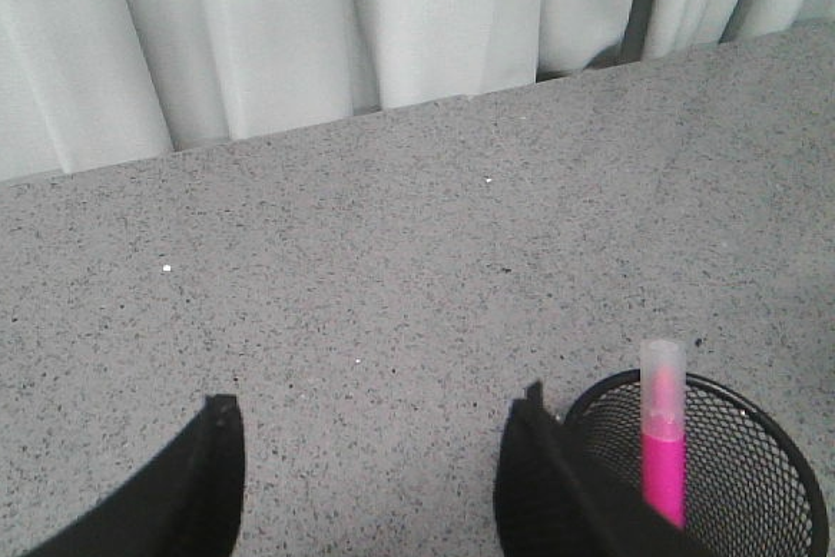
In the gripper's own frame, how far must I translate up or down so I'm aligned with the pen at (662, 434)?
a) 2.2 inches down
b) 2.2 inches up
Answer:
a
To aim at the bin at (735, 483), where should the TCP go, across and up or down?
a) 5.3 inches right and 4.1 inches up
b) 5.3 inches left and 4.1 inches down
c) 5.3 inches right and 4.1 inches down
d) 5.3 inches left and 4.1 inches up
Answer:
c
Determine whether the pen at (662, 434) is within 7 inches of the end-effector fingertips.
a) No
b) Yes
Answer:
b
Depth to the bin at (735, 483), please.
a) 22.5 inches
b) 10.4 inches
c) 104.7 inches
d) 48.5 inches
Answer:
b
